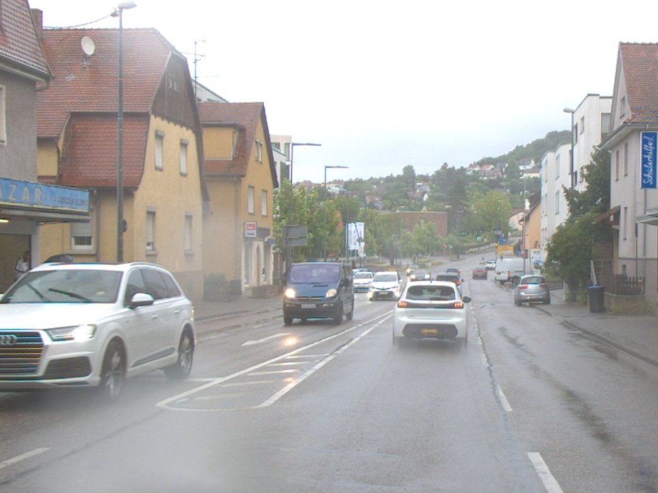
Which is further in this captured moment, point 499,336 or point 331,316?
point 331,316

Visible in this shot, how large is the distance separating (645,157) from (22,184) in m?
21.9

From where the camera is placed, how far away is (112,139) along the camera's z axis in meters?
39.2

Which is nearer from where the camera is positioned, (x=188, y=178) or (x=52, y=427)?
(x=52, y=427)

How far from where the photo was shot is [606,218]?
1894 inches

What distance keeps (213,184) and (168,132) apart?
44.7 ft

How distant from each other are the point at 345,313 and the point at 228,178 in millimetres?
23292

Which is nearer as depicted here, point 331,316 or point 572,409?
point 572,409

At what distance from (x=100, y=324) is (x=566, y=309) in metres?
37.7

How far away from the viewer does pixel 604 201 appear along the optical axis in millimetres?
53487

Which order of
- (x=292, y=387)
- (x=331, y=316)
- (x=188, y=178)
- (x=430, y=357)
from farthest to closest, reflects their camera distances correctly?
(x=188, y=178), (x=331, y=316), (x=430, y=357), (x=292, y=387)

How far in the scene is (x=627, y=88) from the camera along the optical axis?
149 feet

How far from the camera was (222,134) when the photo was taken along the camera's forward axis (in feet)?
184

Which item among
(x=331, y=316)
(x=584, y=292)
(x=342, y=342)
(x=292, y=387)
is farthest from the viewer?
(x=584, y=292)

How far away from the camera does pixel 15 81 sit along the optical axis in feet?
95.4

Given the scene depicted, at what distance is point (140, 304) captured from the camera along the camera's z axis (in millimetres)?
13997

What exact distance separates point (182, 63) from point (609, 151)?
22432mm

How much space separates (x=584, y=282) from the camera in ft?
165

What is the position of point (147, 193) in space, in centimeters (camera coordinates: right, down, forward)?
(-687, -189, 3951)

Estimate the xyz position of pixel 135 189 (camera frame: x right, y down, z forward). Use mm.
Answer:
(-7033, -1977, 38013)

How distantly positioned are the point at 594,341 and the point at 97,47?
24.7 metres

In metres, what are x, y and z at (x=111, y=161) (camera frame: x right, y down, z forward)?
(-8.05, -3.02, 38.90)

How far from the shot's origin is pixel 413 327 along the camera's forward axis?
21646mm
